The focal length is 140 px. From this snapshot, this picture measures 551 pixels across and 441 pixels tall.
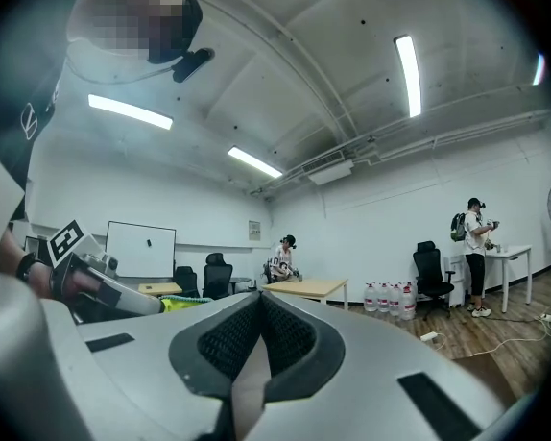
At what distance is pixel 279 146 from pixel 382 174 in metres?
2.317

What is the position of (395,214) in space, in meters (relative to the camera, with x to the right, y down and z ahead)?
(2.391, -0.120, 2.458)

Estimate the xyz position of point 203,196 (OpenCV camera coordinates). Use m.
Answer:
(-1.697, -0.574, 3.141)

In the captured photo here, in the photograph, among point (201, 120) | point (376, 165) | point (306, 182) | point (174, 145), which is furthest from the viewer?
point (306, 182)

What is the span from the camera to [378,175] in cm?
277.2

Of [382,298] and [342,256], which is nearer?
[382,298]

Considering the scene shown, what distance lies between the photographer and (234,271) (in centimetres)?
350.4

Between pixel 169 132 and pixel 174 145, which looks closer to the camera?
pixel 169 132

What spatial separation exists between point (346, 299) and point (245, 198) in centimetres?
343.5

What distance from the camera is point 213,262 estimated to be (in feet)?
6.973

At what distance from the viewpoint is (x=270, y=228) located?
465.6 cm

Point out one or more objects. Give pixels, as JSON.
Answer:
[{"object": "yellow pouch", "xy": [186, 304]}]

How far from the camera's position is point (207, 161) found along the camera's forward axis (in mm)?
2997

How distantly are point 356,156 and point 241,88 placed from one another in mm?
2451

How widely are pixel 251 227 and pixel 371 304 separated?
11.191 ft

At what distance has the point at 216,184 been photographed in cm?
344.6

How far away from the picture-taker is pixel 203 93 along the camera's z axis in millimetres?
1634

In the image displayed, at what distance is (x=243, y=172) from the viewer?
144.42 inches
